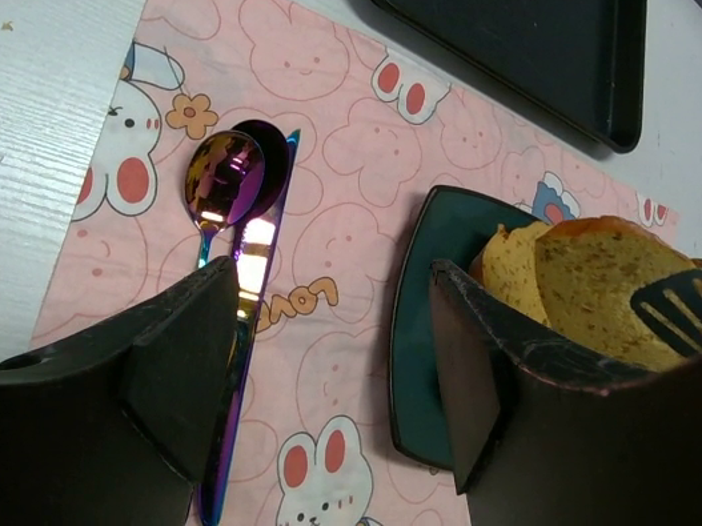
In the approach direction, what's the distance between the fingertips and the pink placemat near (225, 52)?
6.9 inches
For alignment with the pink placemat near (225, 52), what lateral step should the arm take?
2.6 inches to the left
